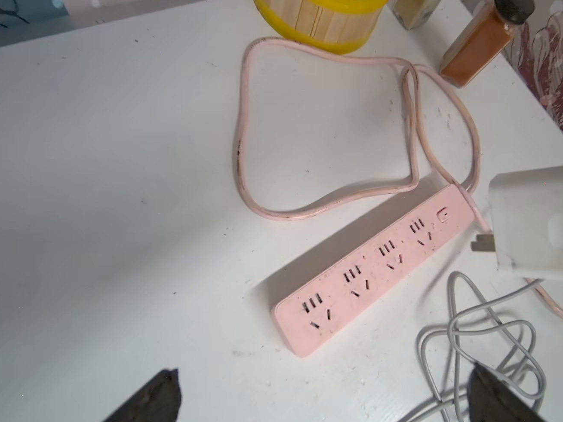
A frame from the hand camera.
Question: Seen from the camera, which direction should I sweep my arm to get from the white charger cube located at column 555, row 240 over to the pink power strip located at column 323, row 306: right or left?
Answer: left

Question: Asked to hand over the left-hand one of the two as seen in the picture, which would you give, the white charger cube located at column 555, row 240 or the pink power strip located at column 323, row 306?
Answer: the pink power strip

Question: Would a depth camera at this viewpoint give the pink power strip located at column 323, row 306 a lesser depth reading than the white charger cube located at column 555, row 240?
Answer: no

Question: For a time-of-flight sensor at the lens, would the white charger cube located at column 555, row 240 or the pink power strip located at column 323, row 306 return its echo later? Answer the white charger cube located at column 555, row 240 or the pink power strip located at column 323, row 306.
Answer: the pink power strip

